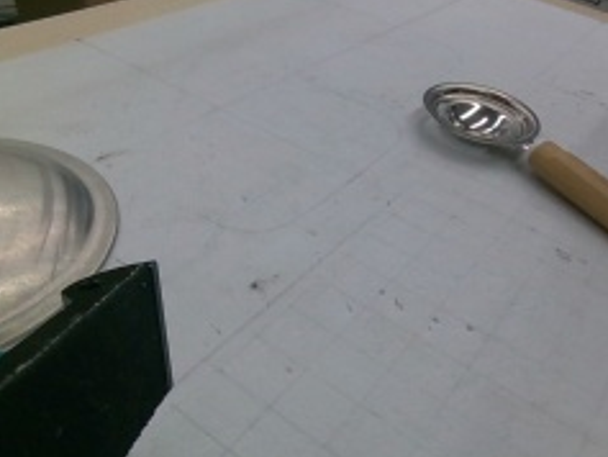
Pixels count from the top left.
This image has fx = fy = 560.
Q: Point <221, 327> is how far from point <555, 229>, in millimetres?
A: 179
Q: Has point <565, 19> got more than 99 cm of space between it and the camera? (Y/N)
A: N
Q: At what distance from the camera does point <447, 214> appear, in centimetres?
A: 28.3
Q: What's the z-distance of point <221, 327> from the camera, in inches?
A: 8.5
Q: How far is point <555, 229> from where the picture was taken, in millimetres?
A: 279
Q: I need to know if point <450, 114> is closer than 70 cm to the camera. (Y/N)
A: Y
